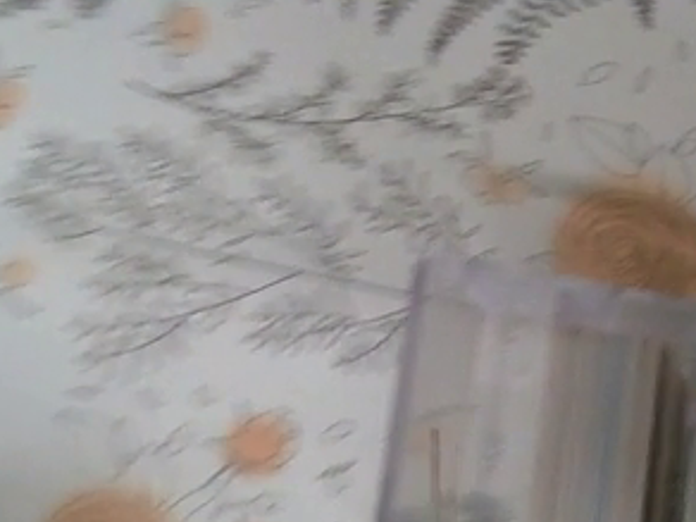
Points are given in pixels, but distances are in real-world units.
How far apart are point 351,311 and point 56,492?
0.322 feet

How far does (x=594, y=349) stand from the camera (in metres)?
0.26

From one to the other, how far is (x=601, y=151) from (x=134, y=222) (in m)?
0.14

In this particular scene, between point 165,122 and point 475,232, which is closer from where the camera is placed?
point 475,232

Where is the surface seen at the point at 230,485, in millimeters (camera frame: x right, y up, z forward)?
(-33, -63, 261)

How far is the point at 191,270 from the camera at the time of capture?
0.920ft

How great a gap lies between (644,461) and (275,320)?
0.369 ft

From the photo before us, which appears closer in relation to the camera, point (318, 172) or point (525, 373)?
point (525, 373)

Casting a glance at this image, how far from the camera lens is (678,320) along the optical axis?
10.26 inches

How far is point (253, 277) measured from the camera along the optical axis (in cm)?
27.8

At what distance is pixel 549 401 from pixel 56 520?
14.3 centimetres

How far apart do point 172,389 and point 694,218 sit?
0.16 meters

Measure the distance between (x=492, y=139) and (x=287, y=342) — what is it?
0.283ft

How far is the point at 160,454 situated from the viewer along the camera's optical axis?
26.5cm

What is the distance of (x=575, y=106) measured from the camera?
28.3cm

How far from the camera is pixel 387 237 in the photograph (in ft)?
0.91

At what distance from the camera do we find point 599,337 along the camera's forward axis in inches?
10.30

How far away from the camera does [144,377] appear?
0.893ft

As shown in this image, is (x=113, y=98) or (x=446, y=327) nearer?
(x=446, y=327)

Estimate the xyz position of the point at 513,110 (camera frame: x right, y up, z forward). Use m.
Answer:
(0.051, 0.045, 0.284)

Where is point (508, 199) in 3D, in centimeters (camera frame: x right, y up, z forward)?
(4.8, 1.8, 27.7)
